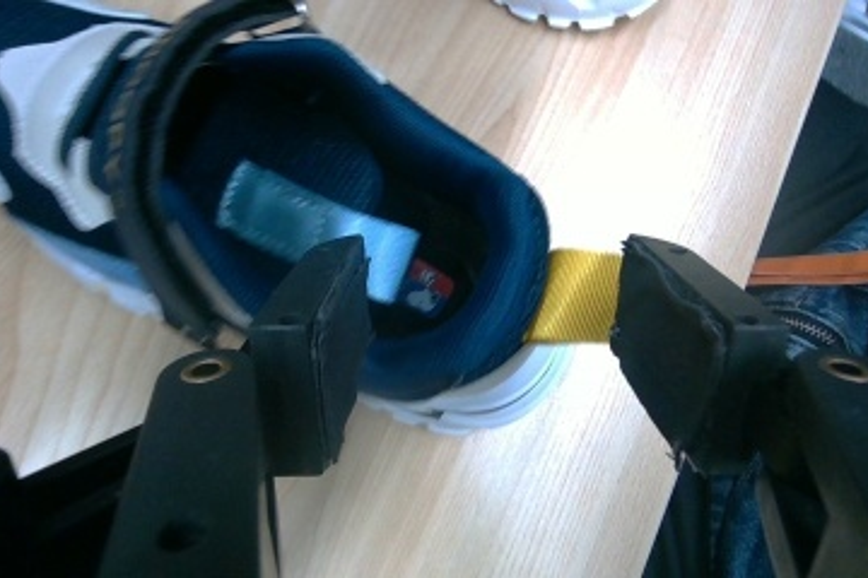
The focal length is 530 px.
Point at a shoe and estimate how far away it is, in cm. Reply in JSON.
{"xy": [184, 150], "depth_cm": 13.7}
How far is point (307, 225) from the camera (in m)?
0.140
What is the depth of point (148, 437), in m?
0.060
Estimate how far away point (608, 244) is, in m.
0.216
